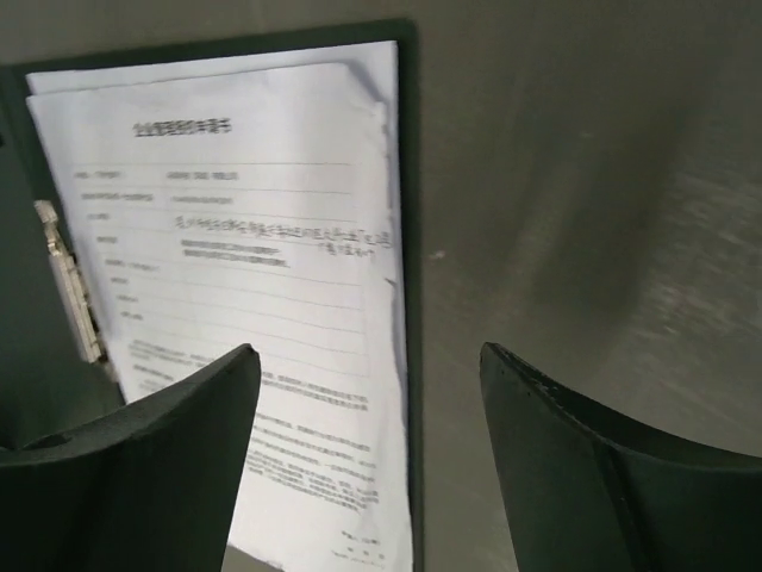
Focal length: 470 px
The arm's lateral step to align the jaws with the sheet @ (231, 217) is 2.6 inches to the left.
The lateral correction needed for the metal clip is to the left.
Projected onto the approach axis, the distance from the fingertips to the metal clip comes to 4.2 inches.
